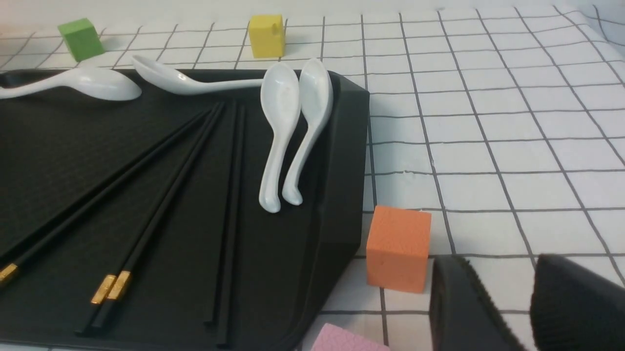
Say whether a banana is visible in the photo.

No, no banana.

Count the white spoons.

Four white spoons.

Estimate, in the real 3D scene, the distance from the tray near 336,161 to the orange cube near 397,248.

Straight line: 10.8 cm.

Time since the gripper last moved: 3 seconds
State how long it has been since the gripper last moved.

It has been 3 seconds since the gripper last moved.

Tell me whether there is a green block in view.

Yes, there is a green block in view.

